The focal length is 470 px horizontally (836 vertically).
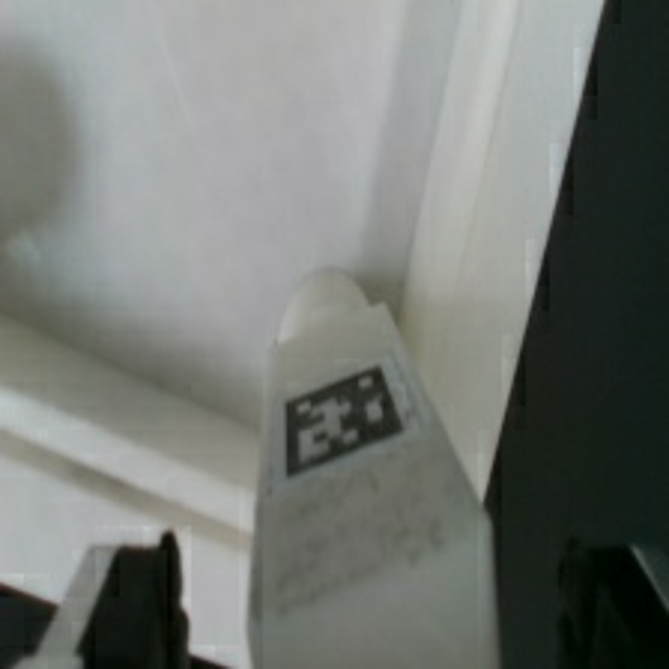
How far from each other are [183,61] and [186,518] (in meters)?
0.071

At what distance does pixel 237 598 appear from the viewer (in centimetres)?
13.1

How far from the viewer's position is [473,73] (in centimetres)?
12.0

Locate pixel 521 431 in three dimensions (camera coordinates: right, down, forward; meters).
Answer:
(0.063, 0.020, 0.163)

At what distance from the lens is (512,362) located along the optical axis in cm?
12.8

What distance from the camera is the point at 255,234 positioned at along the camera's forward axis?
0.142 m

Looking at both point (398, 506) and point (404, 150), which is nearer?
point (398, 506)

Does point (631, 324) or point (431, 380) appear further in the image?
point (631, 324)

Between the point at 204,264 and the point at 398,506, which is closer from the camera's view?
the point at 398,506

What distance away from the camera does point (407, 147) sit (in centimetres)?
14.3

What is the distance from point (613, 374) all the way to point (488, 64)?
89 mm

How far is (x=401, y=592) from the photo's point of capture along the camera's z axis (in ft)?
0.194

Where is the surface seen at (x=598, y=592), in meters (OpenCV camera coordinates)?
(0.041, 0.023, 0.075)

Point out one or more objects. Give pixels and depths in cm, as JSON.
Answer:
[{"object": "leg", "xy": [344, 419], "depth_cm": 8.6}, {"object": "panel", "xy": [180, 180], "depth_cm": 13.7}]

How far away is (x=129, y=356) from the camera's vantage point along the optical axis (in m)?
0.143

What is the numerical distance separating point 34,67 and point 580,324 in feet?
0.566

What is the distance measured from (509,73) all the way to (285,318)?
0.239 feet

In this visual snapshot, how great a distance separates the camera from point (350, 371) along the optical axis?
0.324 feet
